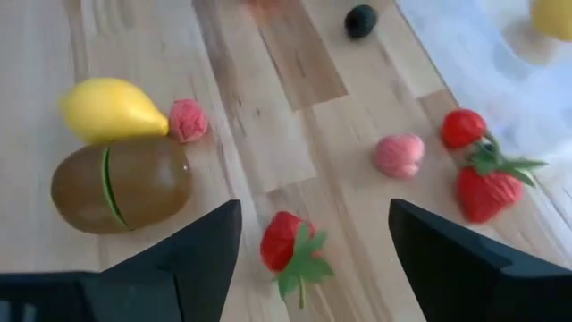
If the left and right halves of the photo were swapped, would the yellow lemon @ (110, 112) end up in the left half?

No

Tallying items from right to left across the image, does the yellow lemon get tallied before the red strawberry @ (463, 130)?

No

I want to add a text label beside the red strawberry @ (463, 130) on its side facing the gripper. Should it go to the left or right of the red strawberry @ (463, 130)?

Left

